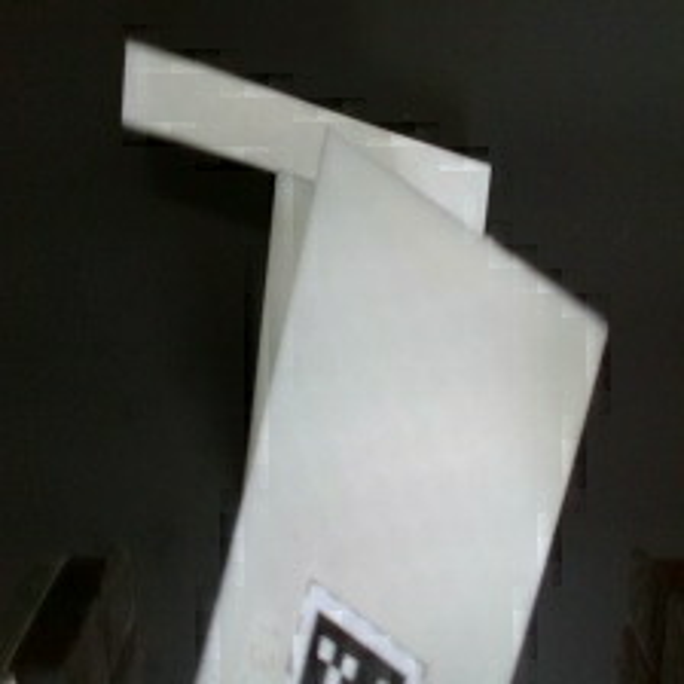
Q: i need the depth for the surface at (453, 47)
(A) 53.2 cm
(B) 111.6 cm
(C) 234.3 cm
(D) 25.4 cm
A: (D) 25.4 cm
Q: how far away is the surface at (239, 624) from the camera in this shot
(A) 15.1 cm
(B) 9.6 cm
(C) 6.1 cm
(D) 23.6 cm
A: (B) 9.6 cm
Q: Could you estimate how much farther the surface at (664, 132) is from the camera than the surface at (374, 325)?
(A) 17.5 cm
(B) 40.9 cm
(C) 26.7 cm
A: (A) 17.5 cm
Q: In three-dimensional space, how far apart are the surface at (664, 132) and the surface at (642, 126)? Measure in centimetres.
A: 1.3 cm
